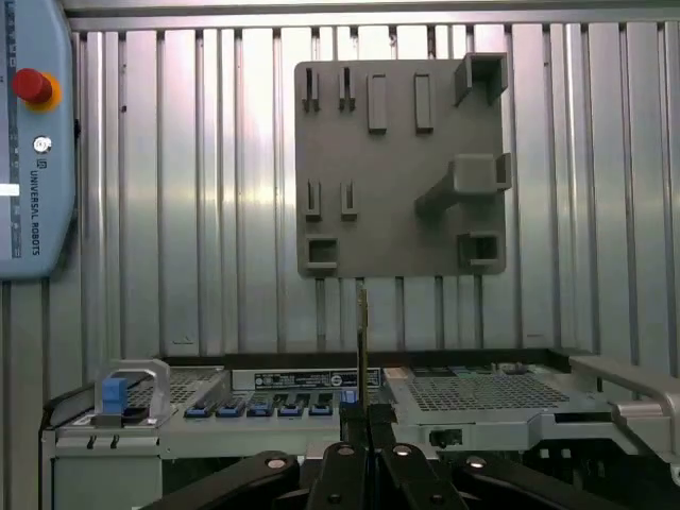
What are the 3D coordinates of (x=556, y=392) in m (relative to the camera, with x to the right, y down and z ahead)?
(0.162, 0.097, 0.310)

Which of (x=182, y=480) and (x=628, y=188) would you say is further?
(x=628, y=188)

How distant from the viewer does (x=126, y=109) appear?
42.7cm

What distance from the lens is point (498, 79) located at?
1.281 ft

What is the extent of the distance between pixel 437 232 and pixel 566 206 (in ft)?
0.453

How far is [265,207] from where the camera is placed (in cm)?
42.6

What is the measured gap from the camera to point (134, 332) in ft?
1.384

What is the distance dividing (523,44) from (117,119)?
425 mm

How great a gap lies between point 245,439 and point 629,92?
48.8 centimetres

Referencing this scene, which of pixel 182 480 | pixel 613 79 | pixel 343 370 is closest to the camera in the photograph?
pixel 182 480

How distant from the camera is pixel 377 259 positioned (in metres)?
0.418

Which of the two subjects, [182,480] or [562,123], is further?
[562,123]

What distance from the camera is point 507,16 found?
0.432 m

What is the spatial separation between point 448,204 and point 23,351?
17.22 inches

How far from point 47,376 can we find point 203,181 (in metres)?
0.252

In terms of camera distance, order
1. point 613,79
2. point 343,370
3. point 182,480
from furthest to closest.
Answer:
point 613,79
point 343,370
point 182,480

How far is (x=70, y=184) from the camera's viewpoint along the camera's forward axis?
0.395 m

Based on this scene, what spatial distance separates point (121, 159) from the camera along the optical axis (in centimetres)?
42.8

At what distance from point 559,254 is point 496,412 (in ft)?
0.734

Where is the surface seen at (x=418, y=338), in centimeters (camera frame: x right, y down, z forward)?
(8.0, 7.7, 42.2)

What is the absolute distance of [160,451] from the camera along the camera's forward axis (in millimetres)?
250

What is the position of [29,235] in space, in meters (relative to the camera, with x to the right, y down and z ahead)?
(-0.290, -0.024, 0.391)

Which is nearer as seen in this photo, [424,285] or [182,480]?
[182,480]
